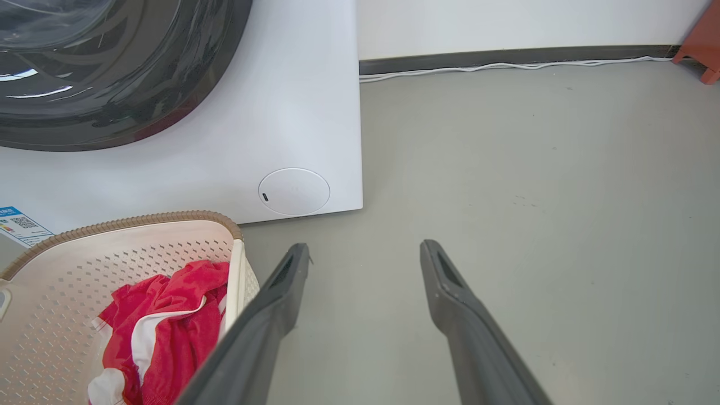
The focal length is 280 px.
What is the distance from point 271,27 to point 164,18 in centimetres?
9.6

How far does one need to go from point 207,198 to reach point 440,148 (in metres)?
0.457

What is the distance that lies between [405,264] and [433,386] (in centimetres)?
17.9

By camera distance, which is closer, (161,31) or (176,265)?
(161,31)

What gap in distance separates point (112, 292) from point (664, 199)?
0.962 metres

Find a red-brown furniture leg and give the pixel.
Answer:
(700, 45)

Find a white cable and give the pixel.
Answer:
[506, 67]

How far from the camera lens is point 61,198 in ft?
1.298

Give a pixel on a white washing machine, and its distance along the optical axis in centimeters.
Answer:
[304,113], 35.5 centimeters

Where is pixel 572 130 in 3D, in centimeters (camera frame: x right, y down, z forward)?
(47.1, -21.2, 60.9)

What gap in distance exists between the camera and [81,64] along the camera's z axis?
0.259 m

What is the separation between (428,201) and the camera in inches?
20.78

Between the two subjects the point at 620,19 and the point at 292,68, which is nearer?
the point at 292,68

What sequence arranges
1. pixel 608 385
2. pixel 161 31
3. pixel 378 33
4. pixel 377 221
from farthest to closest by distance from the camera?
pixel 378 33 → pixel 377 221 → pixel 608 385 → pixel 161 31

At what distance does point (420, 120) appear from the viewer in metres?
0.641

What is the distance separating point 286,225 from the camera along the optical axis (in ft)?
1.689

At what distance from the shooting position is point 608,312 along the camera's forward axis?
0.396m

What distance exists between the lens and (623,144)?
57.6 centimetres

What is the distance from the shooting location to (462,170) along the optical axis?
1.840ft

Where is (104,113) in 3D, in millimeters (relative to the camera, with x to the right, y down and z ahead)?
(-276, -121, 289)
